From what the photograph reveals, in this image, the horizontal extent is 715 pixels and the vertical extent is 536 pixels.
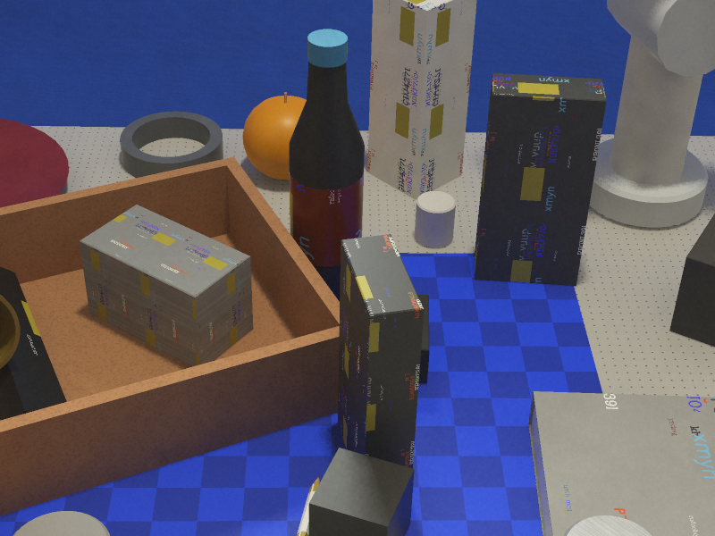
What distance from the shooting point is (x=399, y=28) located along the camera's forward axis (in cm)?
107.7

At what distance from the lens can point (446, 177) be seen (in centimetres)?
117.8

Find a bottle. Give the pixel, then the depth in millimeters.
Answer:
(326,161), 943 millimeters

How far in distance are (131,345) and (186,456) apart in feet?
0.440

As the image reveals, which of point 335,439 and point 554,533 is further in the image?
point 335,439

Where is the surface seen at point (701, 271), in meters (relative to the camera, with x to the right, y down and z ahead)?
(0.271, 0.002, 0.963)

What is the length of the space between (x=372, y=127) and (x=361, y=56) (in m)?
0.182

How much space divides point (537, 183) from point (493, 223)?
53 mm

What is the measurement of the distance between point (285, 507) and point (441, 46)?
0.448 metres

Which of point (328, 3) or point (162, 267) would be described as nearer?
point (162, 267)

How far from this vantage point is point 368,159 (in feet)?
3.890

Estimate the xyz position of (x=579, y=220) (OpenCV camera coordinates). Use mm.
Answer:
(184, -40, 1014)

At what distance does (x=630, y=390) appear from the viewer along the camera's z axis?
3.115ft

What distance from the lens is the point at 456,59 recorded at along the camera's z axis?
1.103 meters

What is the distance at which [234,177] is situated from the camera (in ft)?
3.428

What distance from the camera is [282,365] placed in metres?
0.869

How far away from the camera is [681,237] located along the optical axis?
3.669ft

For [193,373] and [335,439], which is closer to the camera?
[193,373]
